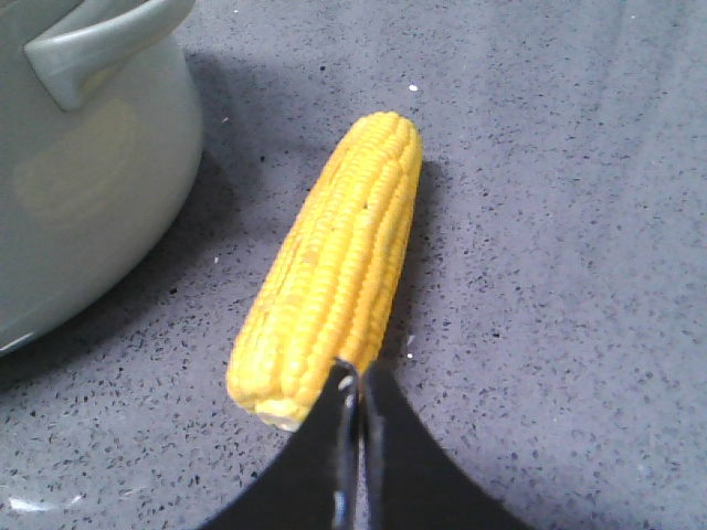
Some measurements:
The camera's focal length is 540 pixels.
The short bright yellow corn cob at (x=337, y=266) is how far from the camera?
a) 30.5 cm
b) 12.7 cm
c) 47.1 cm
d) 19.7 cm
d
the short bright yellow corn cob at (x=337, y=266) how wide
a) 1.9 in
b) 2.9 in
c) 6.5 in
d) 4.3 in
a
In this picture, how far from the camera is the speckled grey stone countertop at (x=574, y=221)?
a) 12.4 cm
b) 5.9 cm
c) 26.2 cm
c
